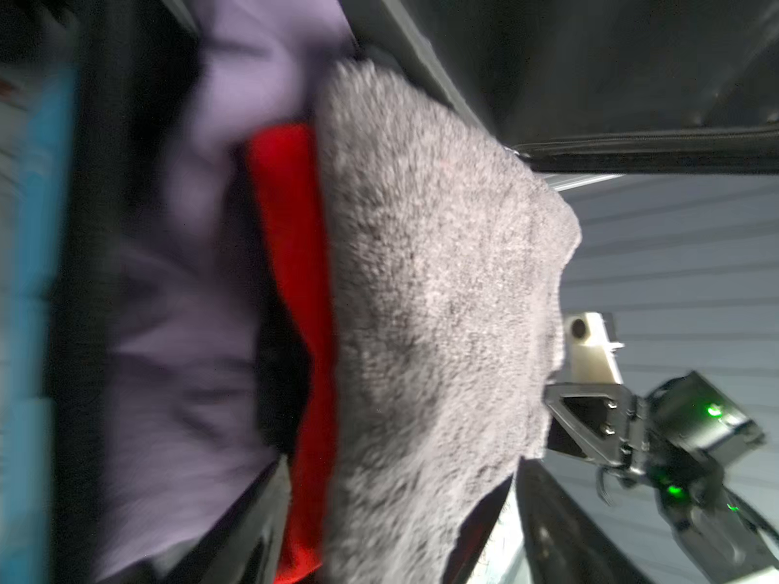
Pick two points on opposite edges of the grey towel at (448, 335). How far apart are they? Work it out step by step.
Actual span ≈ 18.0 cm
Opposite edges: (447, 108), (450, 553)
Span in the image = √((450 − 447)² + (553 − 108)²) = 445 px
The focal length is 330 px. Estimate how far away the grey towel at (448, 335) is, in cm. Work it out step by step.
Distance from the camera = focal length × actual span / span in the image = 330 × 18.0 / 445 = 13.3 cm
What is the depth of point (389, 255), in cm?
10.5
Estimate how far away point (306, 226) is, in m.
0.113
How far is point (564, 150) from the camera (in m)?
0.334
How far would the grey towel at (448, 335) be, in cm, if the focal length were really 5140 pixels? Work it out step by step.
Distance from the camera = focal length × actual span / span in the image = 5140 × 18.0 / 445 = 207.9 cm
